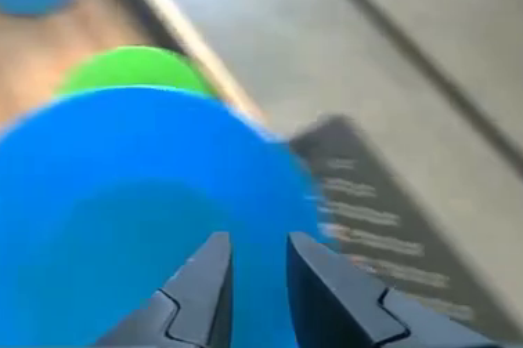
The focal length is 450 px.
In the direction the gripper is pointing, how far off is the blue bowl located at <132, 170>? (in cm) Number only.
5.8
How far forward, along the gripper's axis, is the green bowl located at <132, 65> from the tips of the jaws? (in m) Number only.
0.277
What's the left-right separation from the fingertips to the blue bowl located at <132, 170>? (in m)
left by 0.045
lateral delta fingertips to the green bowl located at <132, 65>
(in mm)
left by 87
